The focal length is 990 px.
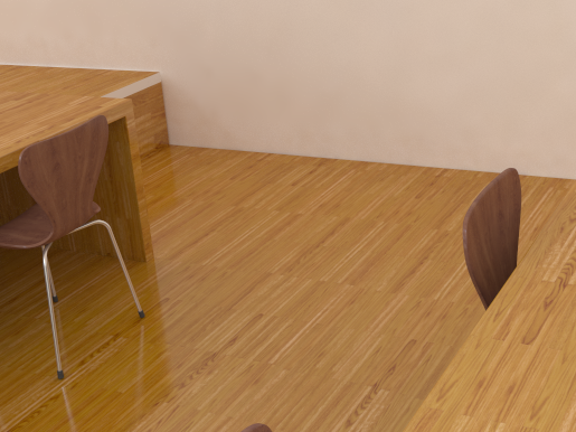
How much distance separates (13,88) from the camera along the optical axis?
15.8 ft

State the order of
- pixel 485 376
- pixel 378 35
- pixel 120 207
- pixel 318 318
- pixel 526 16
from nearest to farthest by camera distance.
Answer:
pixel 485 376, pixel 318 318, pixel 120 207, pixel 526 16, pixel 378 35

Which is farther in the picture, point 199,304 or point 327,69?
point 327,69

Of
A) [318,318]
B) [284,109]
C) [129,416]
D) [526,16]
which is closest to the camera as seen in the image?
[129,416]

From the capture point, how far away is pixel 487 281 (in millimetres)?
2079

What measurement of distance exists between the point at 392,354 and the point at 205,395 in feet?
1.83

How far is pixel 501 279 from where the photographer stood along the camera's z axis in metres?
2.17

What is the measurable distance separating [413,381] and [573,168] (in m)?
1.75

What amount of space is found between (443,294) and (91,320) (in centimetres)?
115

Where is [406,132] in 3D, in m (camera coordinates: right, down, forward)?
(0.53, -0.37, 4.42)

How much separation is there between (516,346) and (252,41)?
10.4 ft

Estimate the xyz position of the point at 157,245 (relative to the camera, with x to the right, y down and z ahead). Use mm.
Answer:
(-501, 114, 3799)

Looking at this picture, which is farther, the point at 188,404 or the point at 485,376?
the point at 188,404

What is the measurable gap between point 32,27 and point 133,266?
6.90 ft

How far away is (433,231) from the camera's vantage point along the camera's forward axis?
3722 mm

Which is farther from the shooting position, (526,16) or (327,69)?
(327,69)

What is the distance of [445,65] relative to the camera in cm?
422

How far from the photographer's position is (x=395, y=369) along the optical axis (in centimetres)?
280

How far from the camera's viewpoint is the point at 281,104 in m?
4.67

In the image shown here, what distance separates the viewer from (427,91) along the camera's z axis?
4299 millimetres

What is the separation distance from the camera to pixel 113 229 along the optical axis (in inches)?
145

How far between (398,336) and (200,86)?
2242mm

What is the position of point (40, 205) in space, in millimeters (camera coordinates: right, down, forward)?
(-691, -29, 2784)
